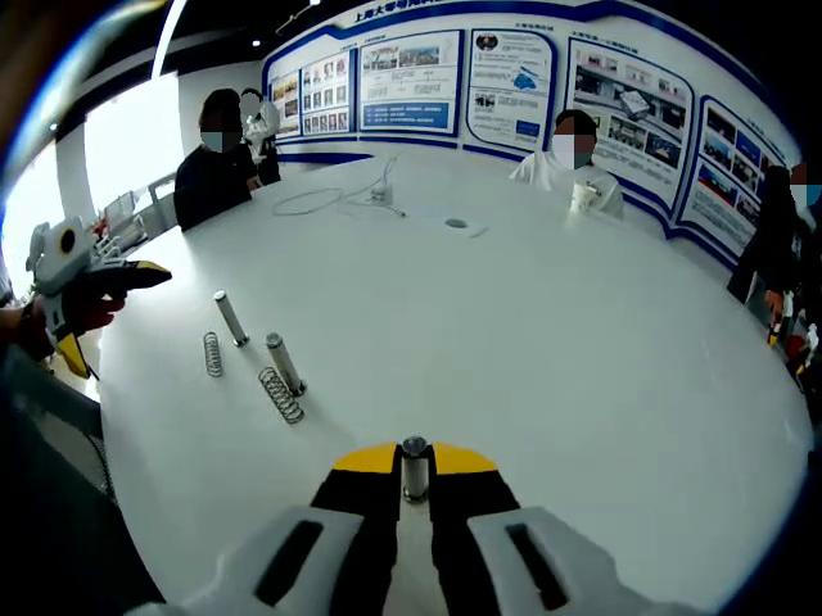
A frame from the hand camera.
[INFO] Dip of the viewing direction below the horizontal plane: 40 deg
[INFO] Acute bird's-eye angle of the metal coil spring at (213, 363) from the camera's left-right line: 52 deg
